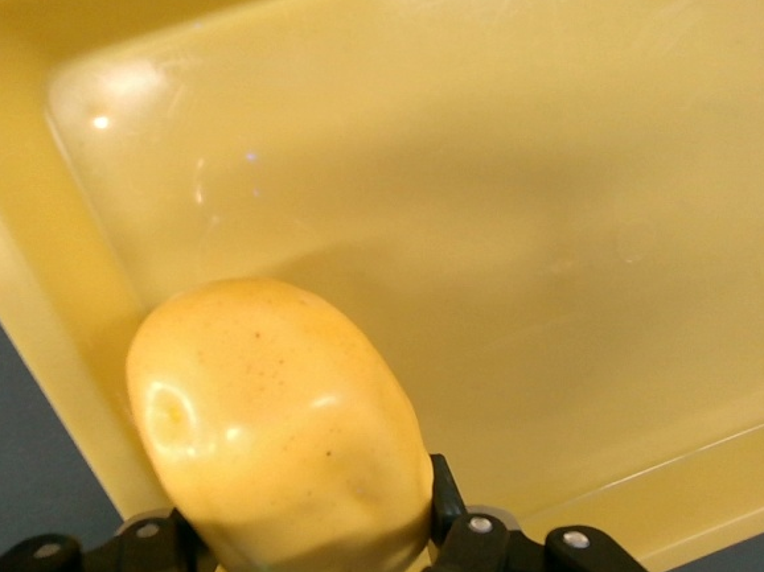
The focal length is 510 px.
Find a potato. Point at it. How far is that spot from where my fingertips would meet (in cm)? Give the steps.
Where the fingertips would meet: at (328, 501), depth ≈ 16.4 cm
Potato: at (271, 435), depth ≈ 10.4 cm
Forward = object depth − fingertip depth = 10.4 − 16.4 = -6.0 cm
Right of the fingertips ≈ -0.8 cm
Down from the fingertips ≈ -3.7 cm
Distance = √(forward² + right² + down²) = √((-6.0)² + (-0.8)² + (-3.7)²) = 7.1 cm
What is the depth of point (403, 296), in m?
0.177
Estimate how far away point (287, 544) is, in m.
0.107
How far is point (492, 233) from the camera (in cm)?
17.6
